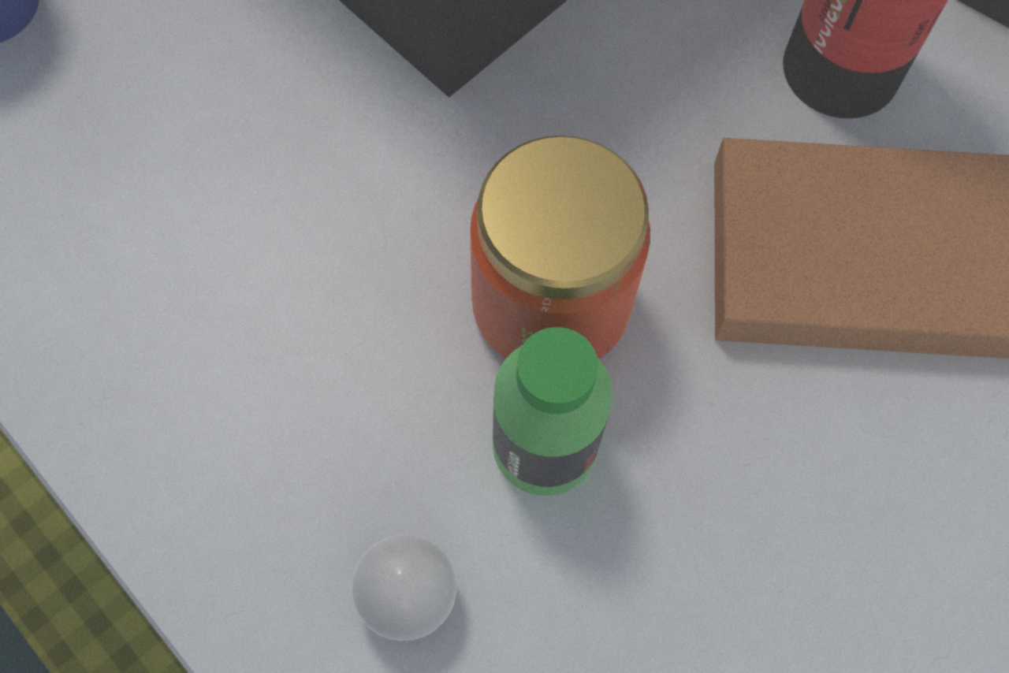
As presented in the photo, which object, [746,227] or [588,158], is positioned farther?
[746,227]

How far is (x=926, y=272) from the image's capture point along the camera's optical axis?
0.554 metres

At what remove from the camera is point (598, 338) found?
0.528 meters

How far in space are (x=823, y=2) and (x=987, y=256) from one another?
0.451 feet

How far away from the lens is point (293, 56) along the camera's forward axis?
0.622 m

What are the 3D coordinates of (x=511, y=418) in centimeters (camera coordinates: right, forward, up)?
(0.3, 47.3, -3.1)

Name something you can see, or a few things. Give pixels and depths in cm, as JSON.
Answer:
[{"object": "jar", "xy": [557, 243], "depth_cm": 47.9}]

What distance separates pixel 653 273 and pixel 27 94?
0.322 meters

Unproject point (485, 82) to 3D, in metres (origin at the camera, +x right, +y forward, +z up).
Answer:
(-0.010, 0.618, 0.128)

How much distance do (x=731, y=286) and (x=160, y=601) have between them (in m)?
0.283

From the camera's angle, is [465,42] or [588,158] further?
[465,42]

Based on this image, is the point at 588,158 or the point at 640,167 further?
the point at 640,167

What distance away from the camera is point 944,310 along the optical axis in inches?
21.53

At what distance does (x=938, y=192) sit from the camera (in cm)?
56.9

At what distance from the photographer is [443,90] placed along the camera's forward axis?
0.613 m

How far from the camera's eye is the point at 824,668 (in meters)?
0.512

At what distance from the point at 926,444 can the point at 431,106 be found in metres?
0.285

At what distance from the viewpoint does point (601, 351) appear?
21.54 inches
